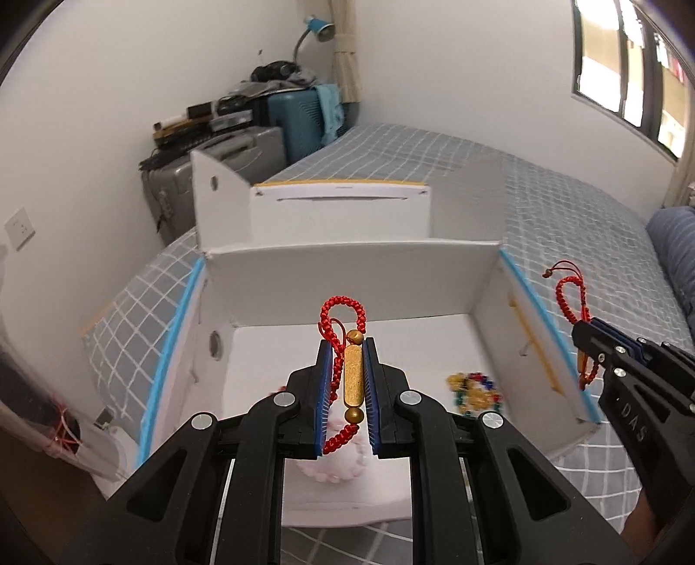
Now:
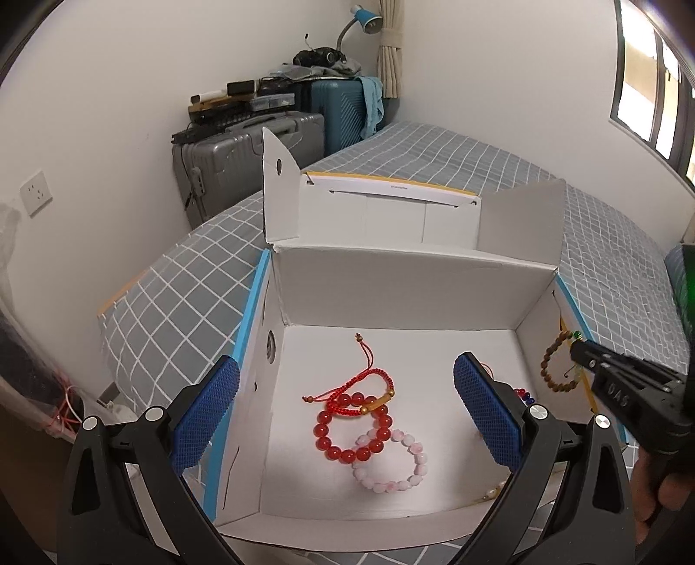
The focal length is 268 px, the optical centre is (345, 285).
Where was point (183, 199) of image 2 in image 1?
[155, 222]
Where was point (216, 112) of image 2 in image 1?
[178, 137]
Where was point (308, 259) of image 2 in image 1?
[238, 262]
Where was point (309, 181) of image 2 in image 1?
[258, 193]
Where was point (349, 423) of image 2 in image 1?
hidden
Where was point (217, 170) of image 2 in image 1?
[180, 192]
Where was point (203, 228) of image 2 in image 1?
[169, 247]
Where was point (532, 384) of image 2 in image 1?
[492, 367]
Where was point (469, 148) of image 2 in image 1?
[431, 142]
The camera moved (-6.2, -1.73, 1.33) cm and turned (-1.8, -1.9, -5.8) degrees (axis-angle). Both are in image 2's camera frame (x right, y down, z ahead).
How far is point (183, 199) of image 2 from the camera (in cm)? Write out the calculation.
Same point in image 1: (155, 222)
Lens distortion: too large to triangulate
Depth by eye ≈ 69.4 cm
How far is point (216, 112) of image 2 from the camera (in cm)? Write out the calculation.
Same point in image 1: (178, 137)
Lens distortion: too large to triangulate
Depth by eye ≈ 55.0 cm
